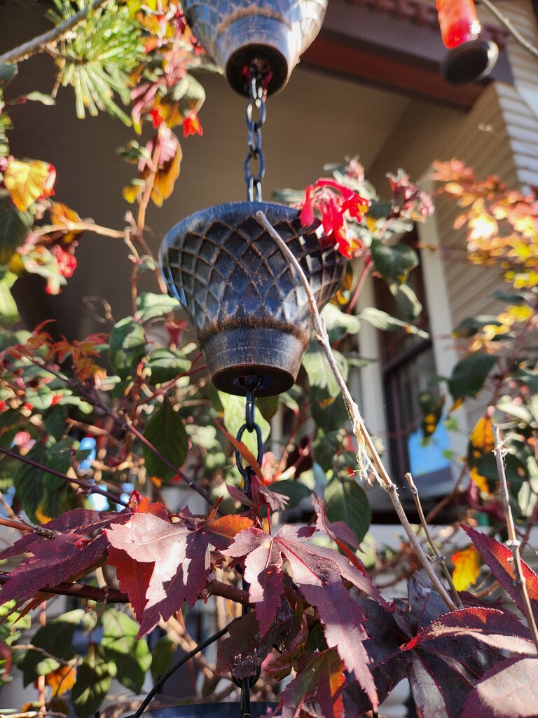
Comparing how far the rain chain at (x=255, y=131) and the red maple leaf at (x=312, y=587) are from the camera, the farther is the rain chain.
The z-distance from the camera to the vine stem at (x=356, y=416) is 32.6 cm.
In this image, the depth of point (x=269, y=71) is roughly 48.7 cm.
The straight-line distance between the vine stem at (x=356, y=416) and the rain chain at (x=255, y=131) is 23.0 cm.
